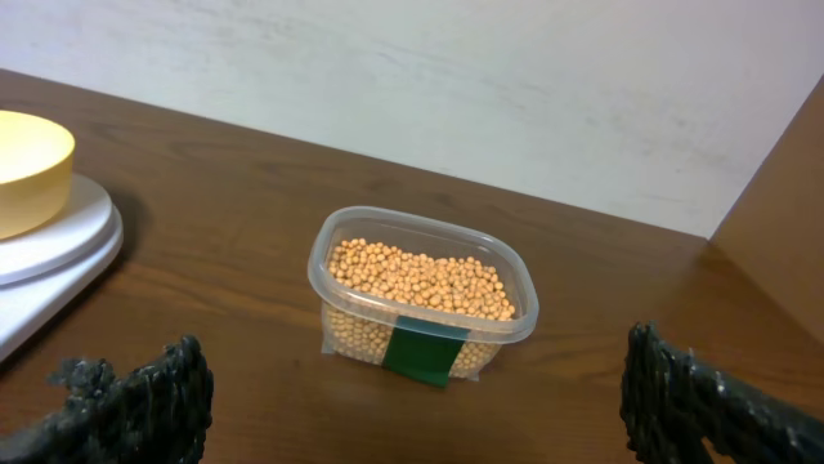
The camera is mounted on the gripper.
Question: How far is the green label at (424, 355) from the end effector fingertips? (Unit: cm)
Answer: 19.0 centimetres

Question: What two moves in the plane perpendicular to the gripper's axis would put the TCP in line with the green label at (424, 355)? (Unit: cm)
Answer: right by 1.0 centimetres, down by 12.0 centimetres

